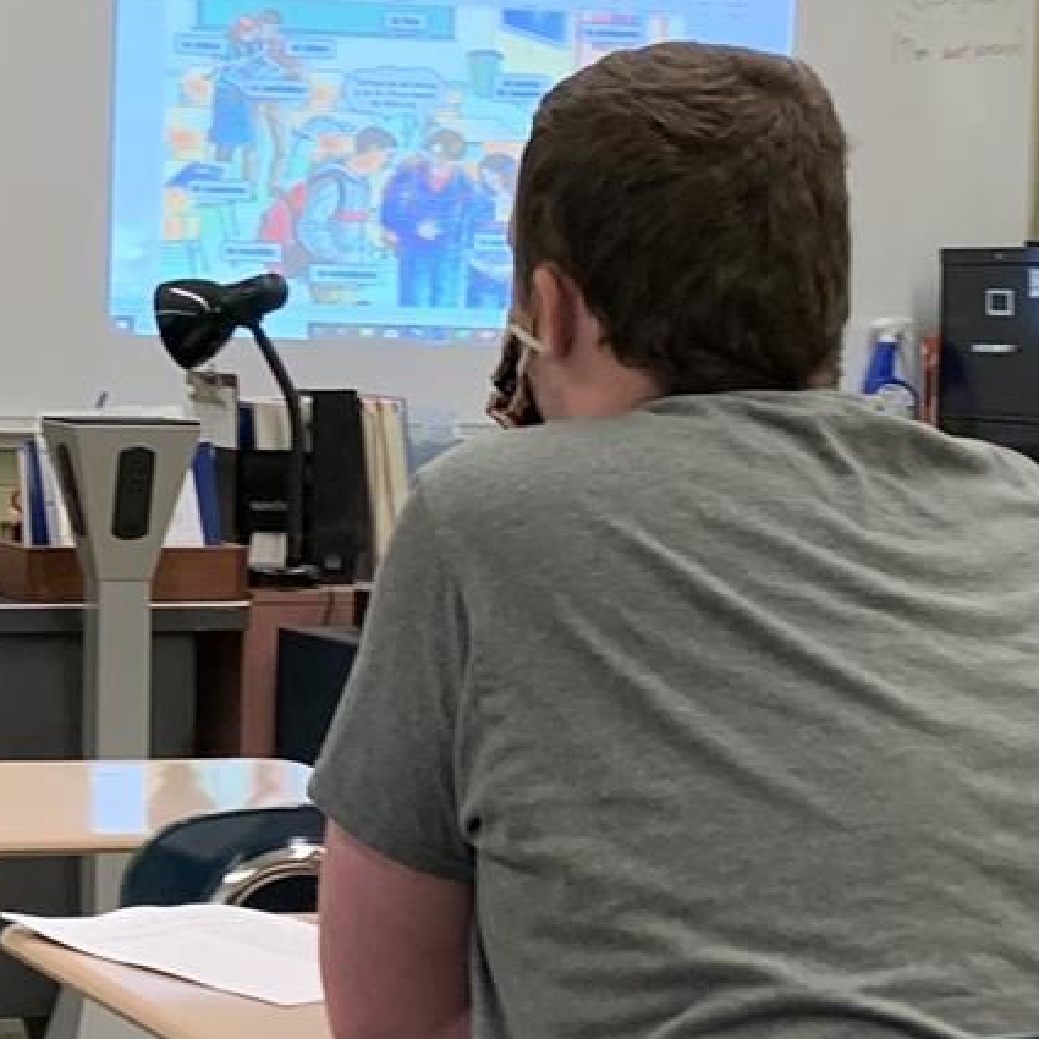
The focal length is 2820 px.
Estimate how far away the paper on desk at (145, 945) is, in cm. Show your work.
Opposite edges: (3, 919), (320, 965)
Actual size ≈ 21.5 cm
Apparent size = √((320 − 3)² + (965 − 919)²) = 320 px
Depth = focal length × actual size ÷ apparent size = 2820 × 21.5 ÷ 320 = 189.5 cm
